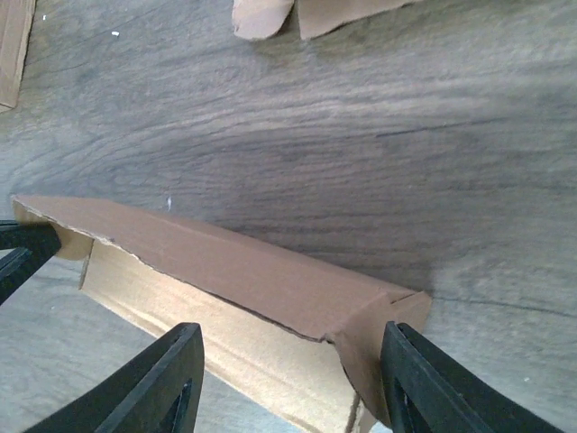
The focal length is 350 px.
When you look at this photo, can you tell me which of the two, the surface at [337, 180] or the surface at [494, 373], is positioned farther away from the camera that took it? The surface at [337, 180]
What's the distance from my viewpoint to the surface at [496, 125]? 0.201 m
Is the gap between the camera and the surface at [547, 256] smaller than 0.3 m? Yes
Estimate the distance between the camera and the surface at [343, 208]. 0.238 m
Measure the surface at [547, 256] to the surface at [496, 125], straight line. 0.077 m
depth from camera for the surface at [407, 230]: 0.215 m
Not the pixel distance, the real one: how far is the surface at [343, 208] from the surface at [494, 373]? 0.125 m
